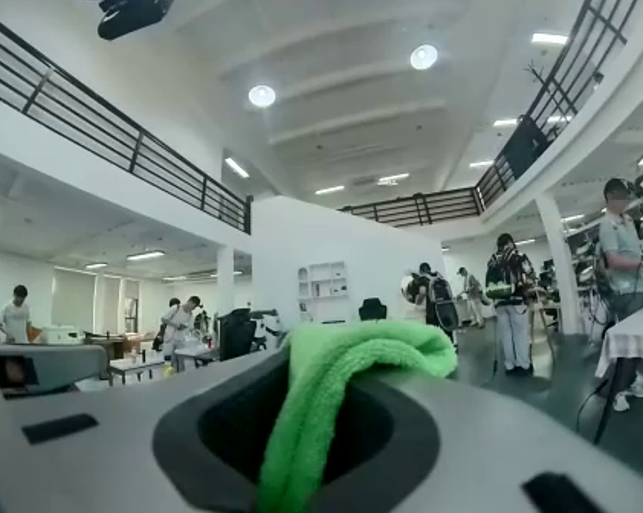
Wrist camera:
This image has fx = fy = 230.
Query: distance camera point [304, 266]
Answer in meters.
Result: 4.199
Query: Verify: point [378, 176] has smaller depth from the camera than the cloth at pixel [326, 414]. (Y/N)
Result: N
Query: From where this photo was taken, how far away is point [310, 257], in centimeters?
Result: 421.0
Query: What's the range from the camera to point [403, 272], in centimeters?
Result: 390.8
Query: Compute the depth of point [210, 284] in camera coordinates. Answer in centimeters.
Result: 547.8
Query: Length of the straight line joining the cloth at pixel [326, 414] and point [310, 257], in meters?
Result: 4.136
